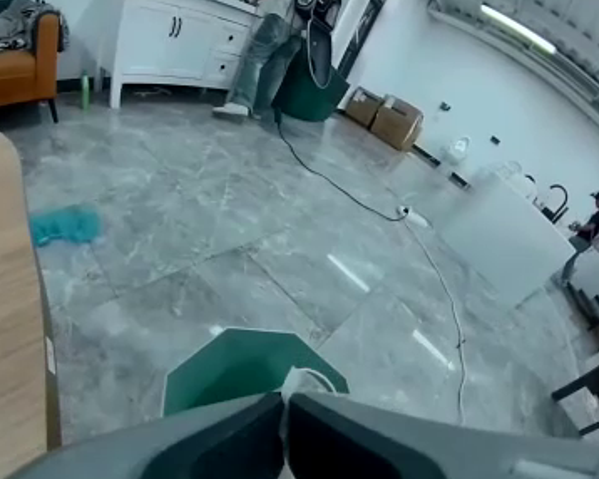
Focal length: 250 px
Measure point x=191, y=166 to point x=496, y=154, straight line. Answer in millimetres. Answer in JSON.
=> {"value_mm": 5243}
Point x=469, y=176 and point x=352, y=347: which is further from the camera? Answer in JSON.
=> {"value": "point x=469, y=176"}
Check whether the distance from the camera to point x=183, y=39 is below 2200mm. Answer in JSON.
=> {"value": true}
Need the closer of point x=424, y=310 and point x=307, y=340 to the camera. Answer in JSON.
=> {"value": "point x=307, y=340"}
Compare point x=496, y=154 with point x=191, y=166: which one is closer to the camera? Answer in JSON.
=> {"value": "point x=191, y=166"}
